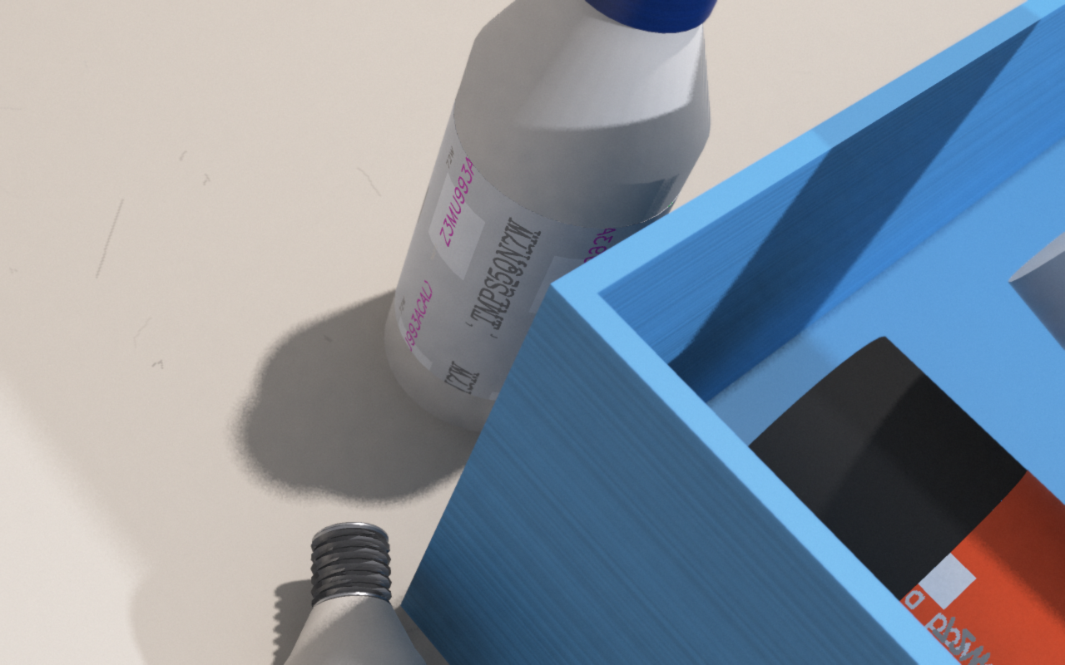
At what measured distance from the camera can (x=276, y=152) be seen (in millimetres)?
351

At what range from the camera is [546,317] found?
0.195 metres

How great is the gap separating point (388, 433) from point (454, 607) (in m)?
0.059

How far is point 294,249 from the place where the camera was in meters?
0.333

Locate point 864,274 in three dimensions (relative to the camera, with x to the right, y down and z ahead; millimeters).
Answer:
(96, -17, 365)

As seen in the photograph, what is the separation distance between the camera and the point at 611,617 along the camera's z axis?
22.1 cm

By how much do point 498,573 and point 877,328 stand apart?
0.174 meters

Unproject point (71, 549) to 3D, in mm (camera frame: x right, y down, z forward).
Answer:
(-98, 47, 271)

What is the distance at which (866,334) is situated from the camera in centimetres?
36.9

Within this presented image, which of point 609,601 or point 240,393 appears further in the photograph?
point 240,393

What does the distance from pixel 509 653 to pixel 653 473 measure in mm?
79

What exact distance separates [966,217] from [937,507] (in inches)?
7.73

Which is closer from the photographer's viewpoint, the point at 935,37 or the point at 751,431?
the point at 751,431

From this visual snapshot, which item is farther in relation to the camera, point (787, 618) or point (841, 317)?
point (841, 317)

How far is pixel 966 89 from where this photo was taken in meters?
0.272

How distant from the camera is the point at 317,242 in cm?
33.7

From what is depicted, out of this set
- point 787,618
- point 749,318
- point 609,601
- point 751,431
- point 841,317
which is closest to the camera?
point 787,618

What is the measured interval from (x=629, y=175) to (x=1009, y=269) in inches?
8.17

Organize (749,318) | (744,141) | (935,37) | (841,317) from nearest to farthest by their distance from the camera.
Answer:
(749,318), (841,317), (744,141), (935,37)

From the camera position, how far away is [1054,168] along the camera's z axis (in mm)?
441

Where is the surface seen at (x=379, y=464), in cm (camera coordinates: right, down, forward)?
(-3.7, 3.2, 30.3)

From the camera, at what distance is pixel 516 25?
0.796 feet

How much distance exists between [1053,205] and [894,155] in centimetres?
18.6
